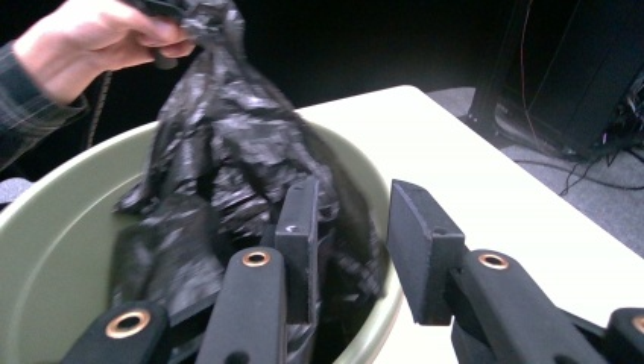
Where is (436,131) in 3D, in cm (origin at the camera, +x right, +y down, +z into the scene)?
(19.5, -8.6, 56.0)

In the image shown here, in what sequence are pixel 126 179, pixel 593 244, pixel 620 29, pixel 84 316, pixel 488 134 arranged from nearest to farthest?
pixel 84 316, pixel 126 179, pixel 593 244, pixel 620 29, pixel 488 134

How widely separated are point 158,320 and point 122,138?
213 millimetres

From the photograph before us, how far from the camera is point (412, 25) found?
1.26 meters

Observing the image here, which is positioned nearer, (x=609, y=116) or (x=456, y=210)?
(x=456, y=210)

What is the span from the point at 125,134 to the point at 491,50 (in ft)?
5.21

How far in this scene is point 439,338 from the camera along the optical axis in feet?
1.01

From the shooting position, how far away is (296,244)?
0.233ft

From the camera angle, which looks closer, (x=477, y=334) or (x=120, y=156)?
(x=477, y=334)

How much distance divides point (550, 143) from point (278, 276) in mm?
1843

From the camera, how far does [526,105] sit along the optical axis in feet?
5.01

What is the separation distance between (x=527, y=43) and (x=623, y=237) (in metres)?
0.85

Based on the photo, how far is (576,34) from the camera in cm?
127.2

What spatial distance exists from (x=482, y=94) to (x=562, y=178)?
1.678 feet

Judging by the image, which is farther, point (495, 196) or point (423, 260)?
point (495, 196)

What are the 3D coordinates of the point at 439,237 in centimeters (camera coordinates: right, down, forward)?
(2.5, 1.2, 6.9)

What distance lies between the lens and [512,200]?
0.44m

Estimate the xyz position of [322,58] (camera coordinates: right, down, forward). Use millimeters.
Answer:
(4, -454, 1212)

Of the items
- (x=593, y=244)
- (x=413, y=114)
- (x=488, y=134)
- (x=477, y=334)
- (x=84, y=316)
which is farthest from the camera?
(x=488, y=134)

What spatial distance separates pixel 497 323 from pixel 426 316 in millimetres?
26

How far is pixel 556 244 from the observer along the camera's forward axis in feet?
1.25

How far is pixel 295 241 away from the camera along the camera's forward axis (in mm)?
71

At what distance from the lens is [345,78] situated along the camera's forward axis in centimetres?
129.6
